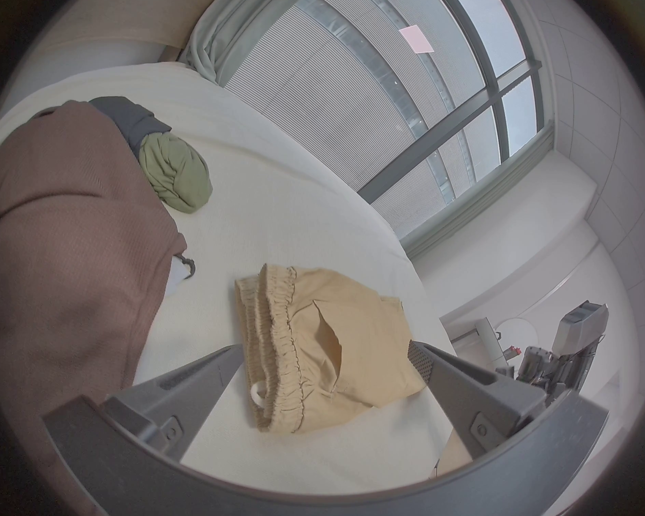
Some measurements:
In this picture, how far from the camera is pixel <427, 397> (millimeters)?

332

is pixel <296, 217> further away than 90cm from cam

no

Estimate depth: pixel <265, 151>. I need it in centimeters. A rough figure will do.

45

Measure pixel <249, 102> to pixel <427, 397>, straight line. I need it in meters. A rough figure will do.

1.50

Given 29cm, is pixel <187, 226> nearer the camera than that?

yes

